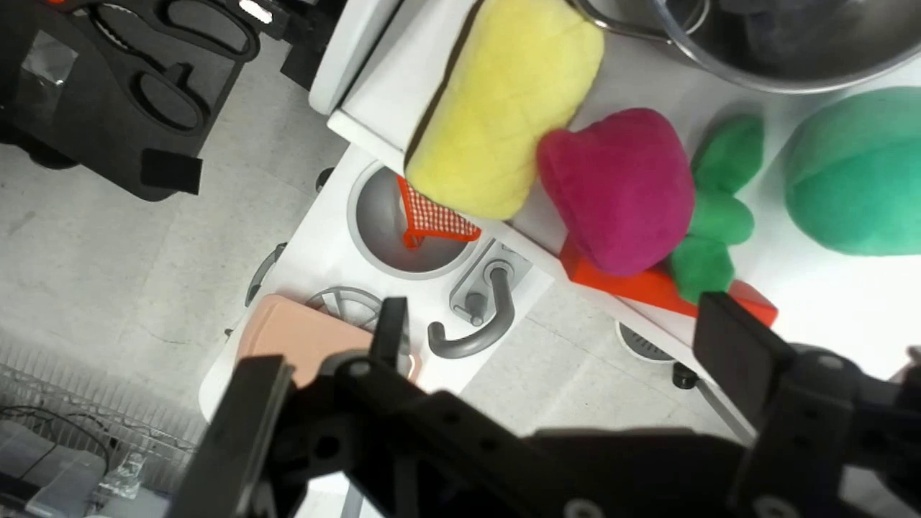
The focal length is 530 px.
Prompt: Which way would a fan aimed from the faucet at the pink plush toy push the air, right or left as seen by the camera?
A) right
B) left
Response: A

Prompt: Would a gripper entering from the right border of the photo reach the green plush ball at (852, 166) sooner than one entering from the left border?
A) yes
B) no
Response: A

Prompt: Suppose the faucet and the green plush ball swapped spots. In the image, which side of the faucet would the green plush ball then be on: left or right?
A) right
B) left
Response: B

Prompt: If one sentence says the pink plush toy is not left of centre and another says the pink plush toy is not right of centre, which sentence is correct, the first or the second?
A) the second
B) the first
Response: B

